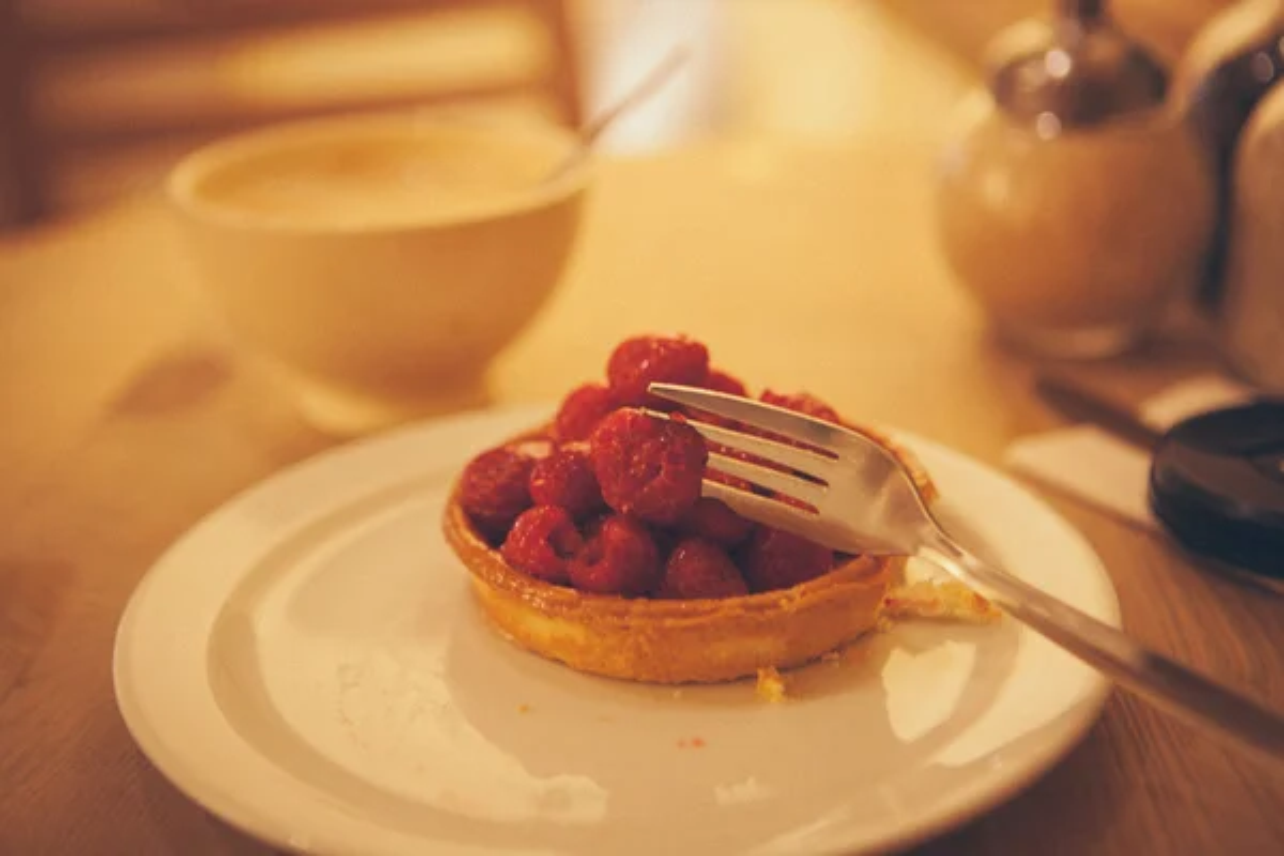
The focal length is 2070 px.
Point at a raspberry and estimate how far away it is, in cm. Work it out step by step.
Location: (647, 465)
Edges: (598, 426), (694, 501)
Size in the image = sqrt((694 - 598)^2 + (501 - 426)^2) = 122 px
Physical size ≈ 2.5 cm
Distance from the camera = focal length * physical size / size in the image = 2070 * 2.5 / 122 = 42.4 cm
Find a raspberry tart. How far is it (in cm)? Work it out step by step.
Location: (649, 538)
Edges: (461, 474), (876, 619)
Size in the image = sqrt((876 - 461)^2 + (619 - 474)^2) = 440 px
Physical size ≈ 9.1 cm
Distance from the camera = focal length * physical size / size in the image = 2070 * 9.1 / 440 = 42.8 cm
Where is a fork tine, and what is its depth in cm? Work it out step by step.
Location: (756, 414)
Edges: (651, 386), (844, 439)
Size in the image = sqrt((844 - 651)^2 + (439 - 386)^2) = 200 px
Physical size ≈ 4.2 cm
Distance from the camera = focal length * physical size / size in the image = 2070 * 4.2 / 200 = 43.5 cm
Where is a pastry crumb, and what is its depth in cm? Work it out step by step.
Location: (940, 602)
Edges: (887, 598), (1000, 613)
Size in the image = sqrt((1000 - 887)^2 + (613 - 598)^2) = 114 px
Physical size ≈ 2.4 cm
Distance from the camera = focal length * physical size / size in the image = 2070 * 2.4 / 114 = 43.6 cm
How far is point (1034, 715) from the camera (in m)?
0.394
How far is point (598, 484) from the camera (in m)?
0.438
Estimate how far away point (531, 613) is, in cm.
43.0
